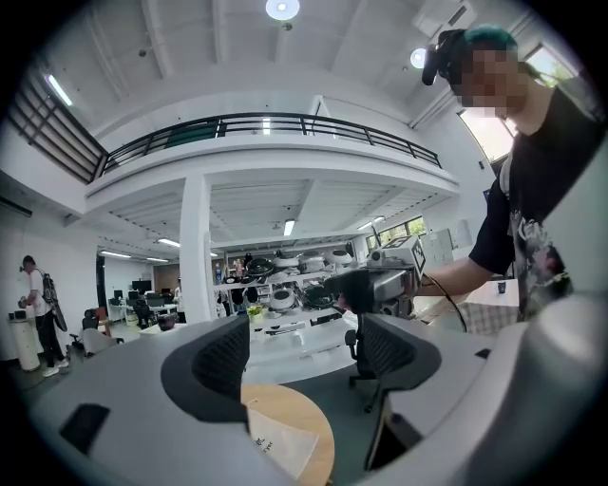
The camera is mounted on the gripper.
further back: the surface at (334, 132) or the surface at (174, 277): The surface at (174, 277).
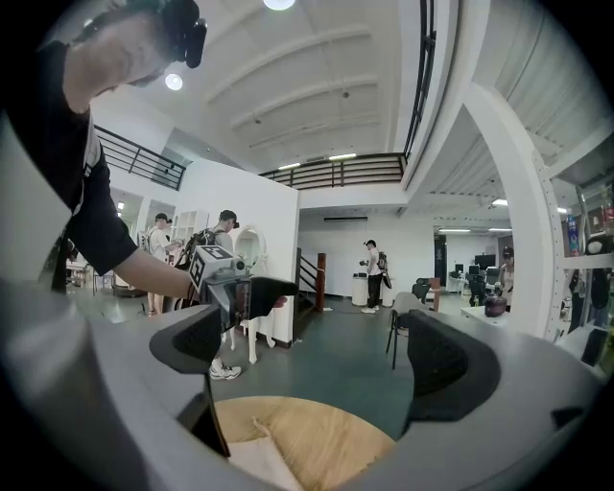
further back: the surface at (303, 236) or the surface at (388, 347): The surface at (303, 236).
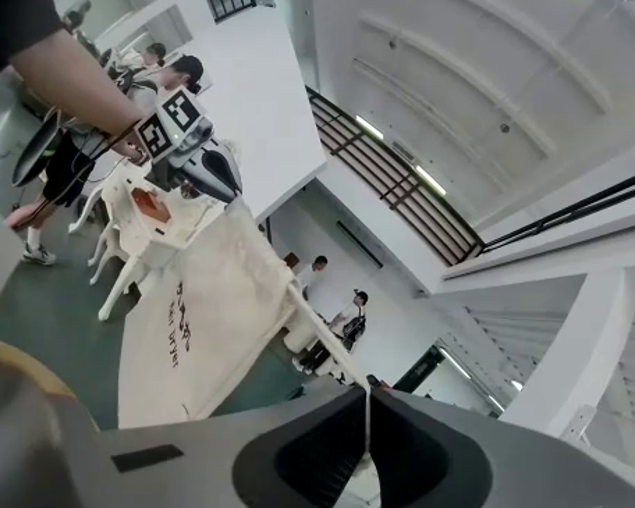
further back: the surface at (326, 365) or the surface at (439, 302): The surface at (326, 365).
